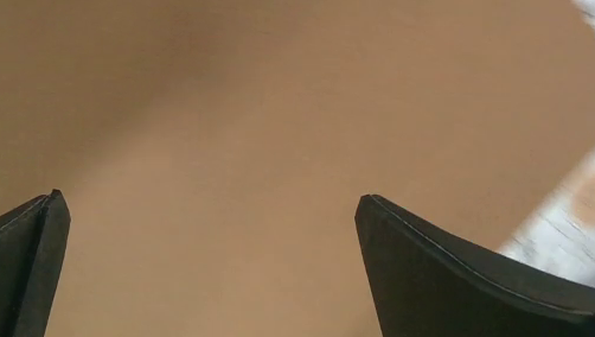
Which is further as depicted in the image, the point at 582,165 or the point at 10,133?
the point at 582,165

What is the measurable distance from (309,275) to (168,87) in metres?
0.133

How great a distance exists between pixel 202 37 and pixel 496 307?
0.196 metres

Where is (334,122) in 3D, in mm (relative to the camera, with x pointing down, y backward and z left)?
(-25, -279, -19)

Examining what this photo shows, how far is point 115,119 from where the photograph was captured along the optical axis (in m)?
0.238

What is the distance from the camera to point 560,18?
31.2cm

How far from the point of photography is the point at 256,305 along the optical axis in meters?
0.290

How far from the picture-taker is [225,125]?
0.258m

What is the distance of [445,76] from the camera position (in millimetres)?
295

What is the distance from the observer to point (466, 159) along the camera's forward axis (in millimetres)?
314

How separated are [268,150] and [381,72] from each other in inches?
2.91

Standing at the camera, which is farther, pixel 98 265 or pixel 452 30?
pixel 452 30

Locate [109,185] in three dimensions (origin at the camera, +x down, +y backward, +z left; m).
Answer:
(0.009, -0.245, 0.094)

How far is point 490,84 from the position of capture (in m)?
0.307

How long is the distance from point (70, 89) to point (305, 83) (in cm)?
11.8

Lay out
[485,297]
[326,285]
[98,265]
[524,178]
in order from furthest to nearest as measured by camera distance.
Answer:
[524,178], [326,285], [98,265], [485,297]

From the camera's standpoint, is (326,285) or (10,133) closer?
(10,133)

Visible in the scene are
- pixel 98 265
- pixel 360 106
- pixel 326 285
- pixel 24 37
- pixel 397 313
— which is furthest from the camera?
pixel 326 285

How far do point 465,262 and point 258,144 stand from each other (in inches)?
7.04

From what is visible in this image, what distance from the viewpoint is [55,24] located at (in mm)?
217

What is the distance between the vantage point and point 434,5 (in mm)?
282

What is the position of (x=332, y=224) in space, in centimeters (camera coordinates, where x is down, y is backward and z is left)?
(3.1, -29.4, -1.8)

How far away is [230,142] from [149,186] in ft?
0.154
